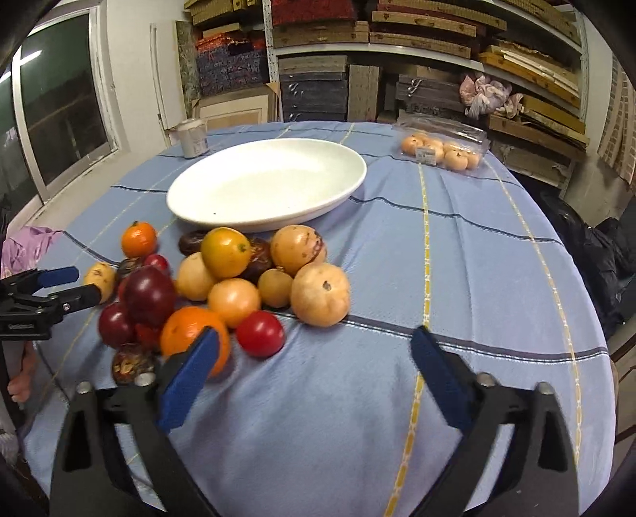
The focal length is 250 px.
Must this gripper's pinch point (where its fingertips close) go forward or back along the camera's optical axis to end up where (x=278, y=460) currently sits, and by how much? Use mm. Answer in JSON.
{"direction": "back", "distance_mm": 24}

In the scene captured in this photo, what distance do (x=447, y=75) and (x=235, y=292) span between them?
1511 mm

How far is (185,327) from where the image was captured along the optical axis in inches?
5.00

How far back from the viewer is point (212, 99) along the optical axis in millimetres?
1244

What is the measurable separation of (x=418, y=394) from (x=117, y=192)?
0.61 m

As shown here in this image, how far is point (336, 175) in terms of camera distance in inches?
12.60

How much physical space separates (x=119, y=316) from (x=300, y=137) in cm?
50.6

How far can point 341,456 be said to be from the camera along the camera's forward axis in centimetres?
10.6

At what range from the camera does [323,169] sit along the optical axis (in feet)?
1.12

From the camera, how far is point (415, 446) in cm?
10.4

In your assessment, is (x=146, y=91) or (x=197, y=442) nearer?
(x=197, y=442)

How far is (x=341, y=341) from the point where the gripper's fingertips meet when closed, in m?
0.04

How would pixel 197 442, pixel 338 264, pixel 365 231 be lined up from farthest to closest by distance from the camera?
pixel 365 231 → pixel 338 264 → pixel 197 442

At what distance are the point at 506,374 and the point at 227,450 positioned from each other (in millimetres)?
197

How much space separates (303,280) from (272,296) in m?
0.03

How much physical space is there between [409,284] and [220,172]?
0.32 m

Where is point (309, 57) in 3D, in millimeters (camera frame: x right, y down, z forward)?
(-25, -1148, 1020)

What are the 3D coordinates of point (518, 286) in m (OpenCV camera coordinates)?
(0.199, 0.024, 0.175)

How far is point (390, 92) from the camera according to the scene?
1.12 m

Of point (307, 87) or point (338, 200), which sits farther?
point (307, 87)

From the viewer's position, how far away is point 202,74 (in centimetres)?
121.8

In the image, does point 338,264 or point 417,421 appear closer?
point 417,421

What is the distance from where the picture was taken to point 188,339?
12.3 cm

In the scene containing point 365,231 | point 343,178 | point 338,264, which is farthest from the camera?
point 343,178

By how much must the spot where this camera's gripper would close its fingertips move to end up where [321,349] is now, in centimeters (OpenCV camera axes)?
(0.4, 2.3, 2.9)

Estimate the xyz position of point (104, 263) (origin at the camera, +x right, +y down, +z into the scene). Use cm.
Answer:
(-22.1, 0.2, 18.7)

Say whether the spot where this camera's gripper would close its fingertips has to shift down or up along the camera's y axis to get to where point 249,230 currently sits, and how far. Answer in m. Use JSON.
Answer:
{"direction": "up", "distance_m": 0.065}
